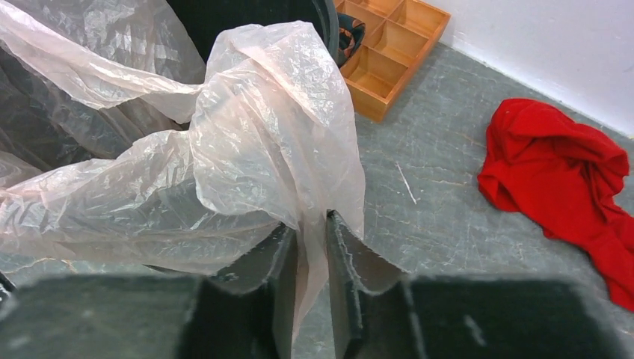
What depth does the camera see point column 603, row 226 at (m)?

0.413

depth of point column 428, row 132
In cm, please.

50.0

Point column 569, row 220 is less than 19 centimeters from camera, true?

No.

